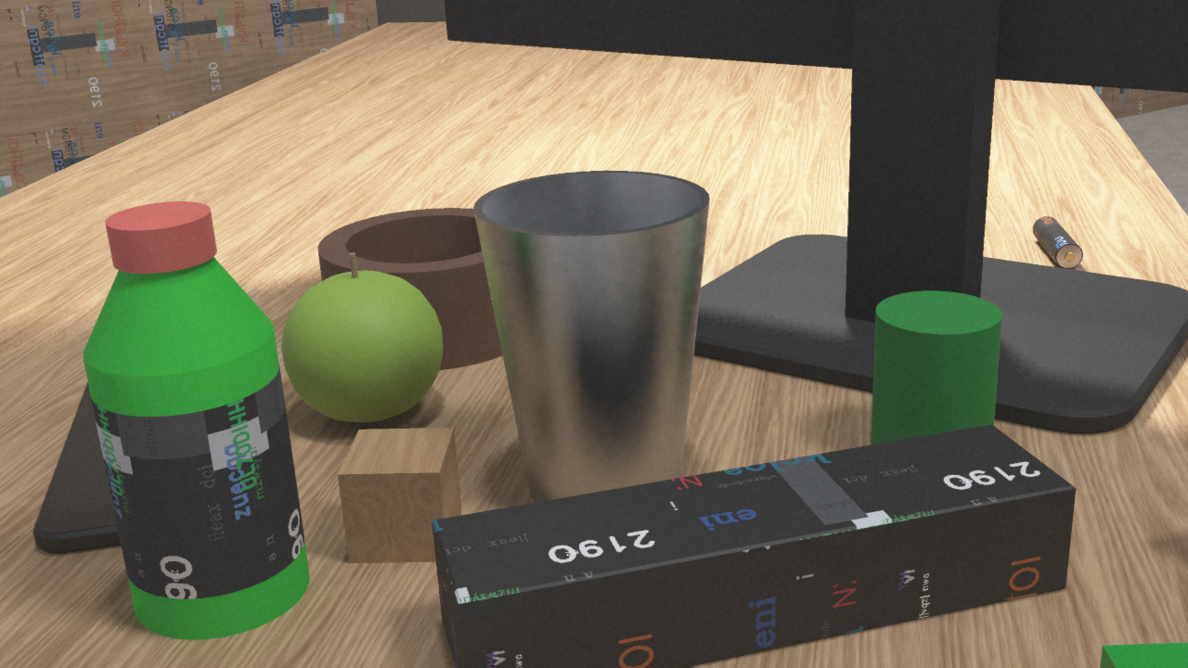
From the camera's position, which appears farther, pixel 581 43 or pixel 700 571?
pixel 581 43

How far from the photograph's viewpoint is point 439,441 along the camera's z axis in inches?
17.88

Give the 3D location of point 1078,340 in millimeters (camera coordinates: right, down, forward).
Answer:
(213, 3, 574)

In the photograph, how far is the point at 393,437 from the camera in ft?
1.50

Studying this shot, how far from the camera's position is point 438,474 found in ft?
1.42

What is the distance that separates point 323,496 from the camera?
49.2 centimetres

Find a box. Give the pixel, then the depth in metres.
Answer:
(754,556), 0.376 metres

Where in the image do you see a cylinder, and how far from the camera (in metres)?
(934, 365), 0.473 metres

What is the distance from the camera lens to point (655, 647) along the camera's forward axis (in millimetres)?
378

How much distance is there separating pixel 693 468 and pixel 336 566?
0.14m

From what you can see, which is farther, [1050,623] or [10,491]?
[10,491]

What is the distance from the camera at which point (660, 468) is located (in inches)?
18.28

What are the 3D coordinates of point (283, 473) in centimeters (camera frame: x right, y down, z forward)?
(-9.7, 4.4, 41.1)

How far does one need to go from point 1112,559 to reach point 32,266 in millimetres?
620

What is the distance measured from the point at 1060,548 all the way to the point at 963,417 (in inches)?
3.28

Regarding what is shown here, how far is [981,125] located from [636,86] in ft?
2.20

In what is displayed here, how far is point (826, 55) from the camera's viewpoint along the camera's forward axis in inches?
23.74

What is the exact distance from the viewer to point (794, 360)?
0.57 m

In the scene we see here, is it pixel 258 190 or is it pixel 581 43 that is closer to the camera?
pixel 581 43
